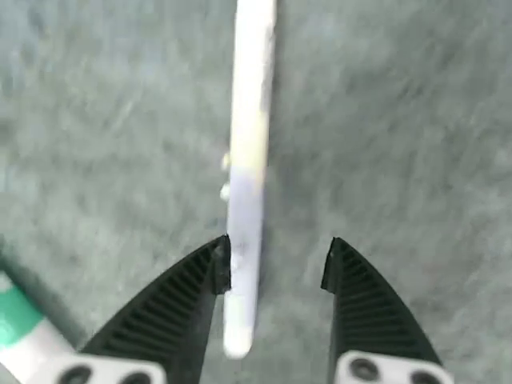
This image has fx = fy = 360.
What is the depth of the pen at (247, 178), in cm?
12.3
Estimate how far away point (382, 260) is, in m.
0.14
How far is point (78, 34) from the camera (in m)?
0.12
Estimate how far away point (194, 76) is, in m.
0.12
